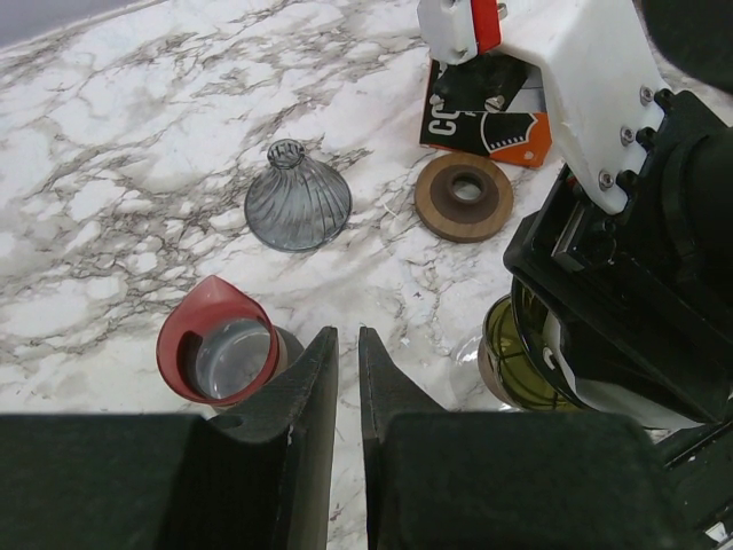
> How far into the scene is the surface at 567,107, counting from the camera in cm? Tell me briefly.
That's 12.5 cm.
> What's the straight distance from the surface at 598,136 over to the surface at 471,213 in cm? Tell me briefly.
Somewhere around 31.2 cm.
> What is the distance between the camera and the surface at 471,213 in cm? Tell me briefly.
Maybe 44.3 cm.
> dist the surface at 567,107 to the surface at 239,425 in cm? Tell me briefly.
~11.8 cm
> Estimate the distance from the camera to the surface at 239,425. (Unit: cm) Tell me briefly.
It's 7.2 cm away.
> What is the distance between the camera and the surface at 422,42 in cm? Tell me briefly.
Roughly 54.7 cm from the viewpoint.
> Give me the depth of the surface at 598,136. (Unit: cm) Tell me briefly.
Approximately 13.3 cm.
